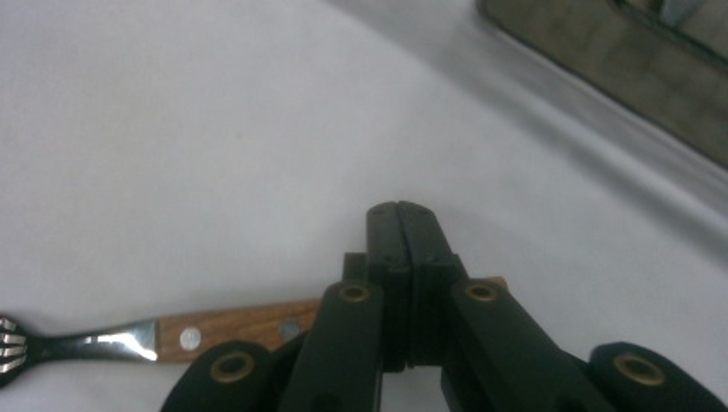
> Give the 3D distance separating the fork at (172, 337) and point (378, 158).
1: 0.12 m
2: 0.08 m
2
> Can you measure point (333, 155) to point (603, 273)?
1: 0.15 m
2: 0.09 m
2
> the depth at point (603, 273)?
1: 0.93 m
2: 0.23 m
3: 0.46 m
4: 0.11 m
4
> What's the distance from my viewpoint to the fork at (172, 337)?
1: 0.13 m
2: 0.05 m
3: 0.10 m
4: 0.07 m
3
> Tell me how far into the scene point (378, 158) sits, measured from the camera.
1: 0.08 m
2: 0.05 m
3: 0.12 m
4: 0.03 m
3
